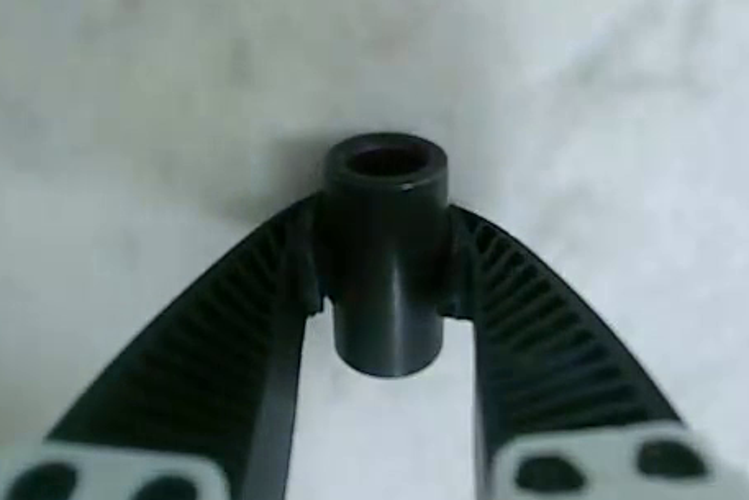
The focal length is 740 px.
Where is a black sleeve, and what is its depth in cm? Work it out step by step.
Location: (387, 276)
Edge pixels: (384, 133), (384, 377)
Size in the image = 377 - 133 = 244 px
Physical size: about 4.3 cm
Distance from the camera = focal length * physical size / size in the image = 740 * 4.3 / 244 = 13.0 cm
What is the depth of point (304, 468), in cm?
16.5
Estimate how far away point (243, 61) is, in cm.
12.4
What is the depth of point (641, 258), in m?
0.139
